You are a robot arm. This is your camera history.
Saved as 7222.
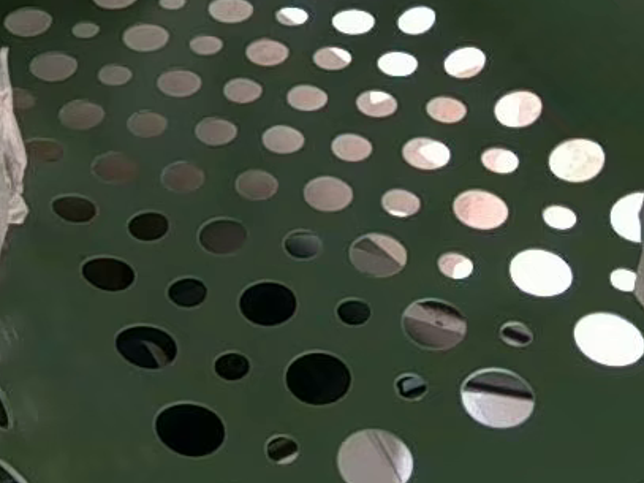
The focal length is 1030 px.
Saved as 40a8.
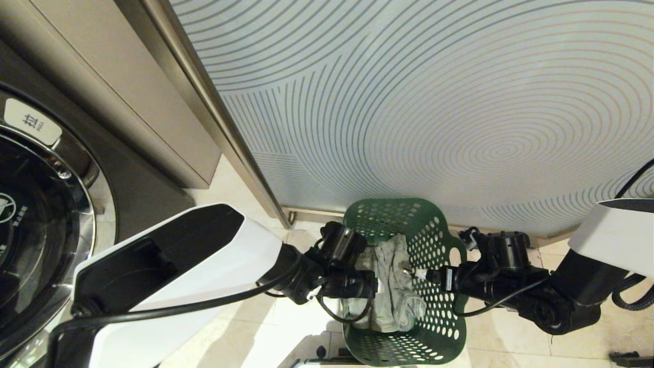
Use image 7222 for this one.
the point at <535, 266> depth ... 26 cm
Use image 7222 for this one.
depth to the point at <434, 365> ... 23 cm
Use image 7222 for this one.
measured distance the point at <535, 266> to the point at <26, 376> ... 12 cm
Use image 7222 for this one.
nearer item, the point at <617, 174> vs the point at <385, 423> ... The point at <385, 423>
